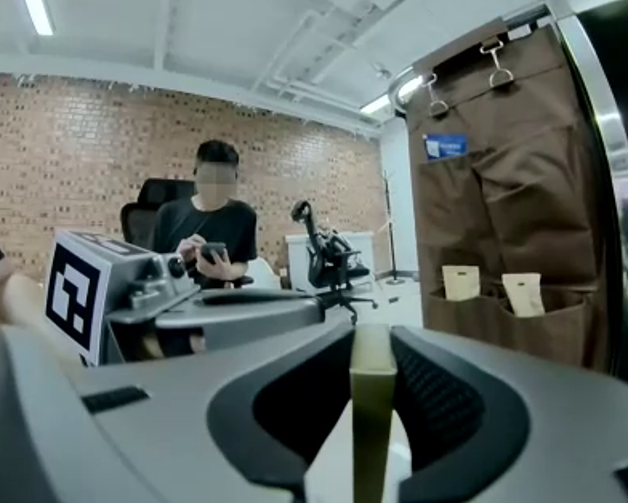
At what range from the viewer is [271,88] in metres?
2.885

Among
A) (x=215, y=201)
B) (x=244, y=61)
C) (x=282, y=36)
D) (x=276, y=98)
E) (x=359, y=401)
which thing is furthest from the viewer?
(x=276, y=98)

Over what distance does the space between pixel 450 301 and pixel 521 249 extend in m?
0.124

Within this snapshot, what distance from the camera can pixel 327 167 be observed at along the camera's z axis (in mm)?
3515

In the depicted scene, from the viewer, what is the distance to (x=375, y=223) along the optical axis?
3962 millimetres

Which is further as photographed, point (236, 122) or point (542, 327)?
point (236, 122)

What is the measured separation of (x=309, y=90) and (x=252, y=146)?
1.098m

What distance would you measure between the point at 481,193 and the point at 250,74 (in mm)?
3488

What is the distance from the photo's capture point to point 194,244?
882 mm

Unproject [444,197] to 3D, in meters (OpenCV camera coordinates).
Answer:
(0.168, -0.066, 0.276)

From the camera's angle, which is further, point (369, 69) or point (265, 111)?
point (265, 111)

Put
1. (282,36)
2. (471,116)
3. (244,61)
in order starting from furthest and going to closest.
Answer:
(244,61)
(282,36)
(471,116)

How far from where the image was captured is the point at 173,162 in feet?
8.301

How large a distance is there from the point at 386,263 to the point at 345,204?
1.230m

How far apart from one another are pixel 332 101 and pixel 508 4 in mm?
2612

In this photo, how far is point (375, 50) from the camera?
214.2 centimetres

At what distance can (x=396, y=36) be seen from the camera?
1866mm

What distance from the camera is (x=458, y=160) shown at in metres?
0.232

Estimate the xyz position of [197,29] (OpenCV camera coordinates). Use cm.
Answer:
(-140.1, -221.3, 188.4)

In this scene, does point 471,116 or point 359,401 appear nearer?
point 359,401

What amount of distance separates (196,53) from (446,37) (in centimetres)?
297.3

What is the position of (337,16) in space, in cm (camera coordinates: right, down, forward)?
(9.6, -231.6, 172.8)

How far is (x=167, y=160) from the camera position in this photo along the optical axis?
249.5 centimetres
